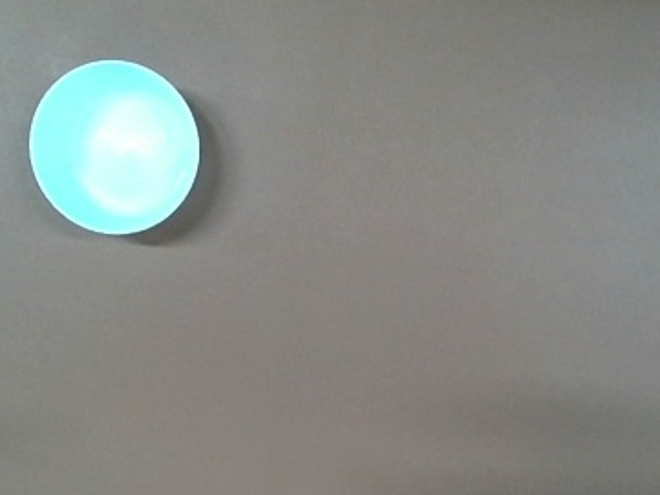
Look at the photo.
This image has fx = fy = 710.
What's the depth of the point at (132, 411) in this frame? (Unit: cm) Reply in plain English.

55.3 cm, roughly.

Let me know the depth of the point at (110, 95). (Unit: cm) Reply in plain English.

Estimated at 52.7 cm.

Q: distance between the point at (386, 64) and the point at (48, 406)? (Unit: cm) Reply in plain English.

~37.5 cm

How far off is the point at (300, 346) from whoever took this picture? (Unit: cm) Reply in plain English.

The point at (300, 346) sits about 55.1 cm away.

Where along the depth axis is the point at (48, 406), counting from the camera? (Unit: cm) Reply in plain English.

Roughly 55.2 cm from the viewpoint.

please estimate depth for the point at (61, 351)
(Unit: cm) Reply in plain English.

About 55.1 cm.

